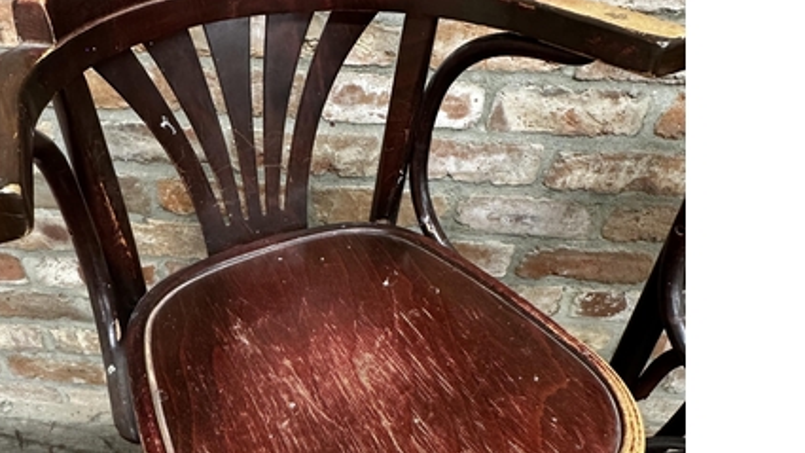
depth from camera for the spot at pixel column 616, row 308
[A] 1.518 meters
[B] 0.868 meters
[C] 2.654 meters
A
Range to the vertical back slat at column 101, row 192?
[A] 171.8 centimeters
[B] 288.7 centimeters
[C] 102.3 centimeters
C
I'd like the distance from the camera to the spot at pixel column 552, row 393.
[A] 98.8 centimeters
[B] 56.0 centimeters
A
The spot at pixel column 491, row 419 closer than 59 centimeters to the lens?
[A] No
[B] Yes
A
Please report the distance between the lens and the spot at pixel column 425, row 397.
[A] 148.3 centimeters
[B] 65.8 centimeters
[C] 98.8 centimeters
C
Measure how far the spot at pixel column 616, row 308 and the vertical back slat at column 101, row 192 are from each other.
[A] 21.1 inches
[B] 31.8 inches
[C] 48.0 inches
B
